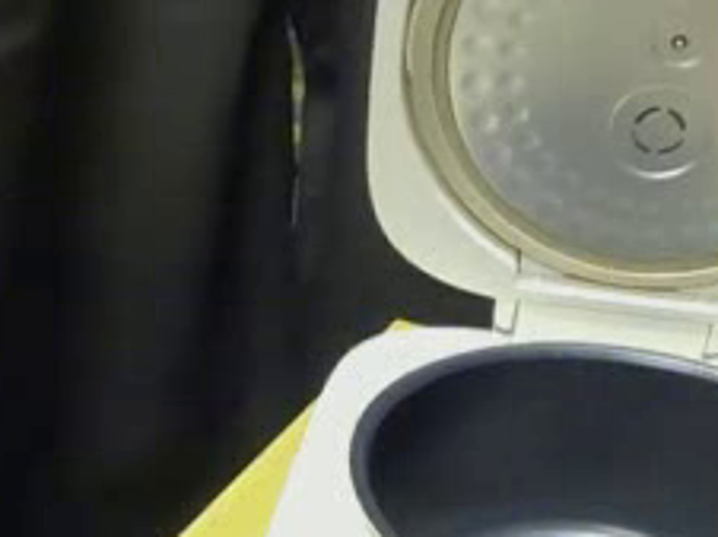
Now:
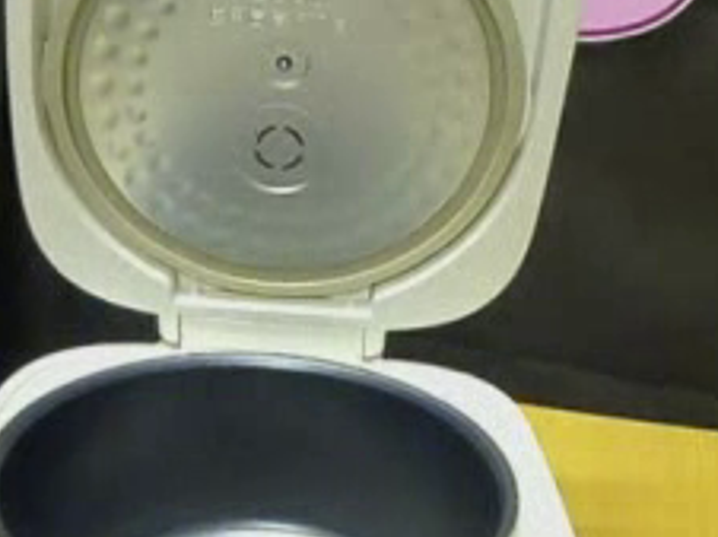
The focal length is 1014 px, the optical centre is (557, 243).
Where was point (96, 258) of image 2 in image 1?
[440, 235]
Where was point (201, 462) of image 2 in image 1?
[541, 458]
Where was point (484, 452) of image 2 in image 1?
out of view
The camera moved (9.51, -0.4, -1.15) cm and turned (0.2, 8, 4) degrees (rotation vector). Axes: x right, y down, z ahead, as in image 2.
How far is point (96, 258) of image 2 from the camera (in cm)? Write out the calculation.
In image 1: (440, 235)
Lens distortion: too large to triangulate
Estimated depth ≈ 40.7 cm
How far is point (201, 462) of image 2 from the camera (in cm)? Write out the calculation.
In image 1: (541, 458)
Lens distortion: too large to triangulate
Estimated depth ≈ 41.3 cm
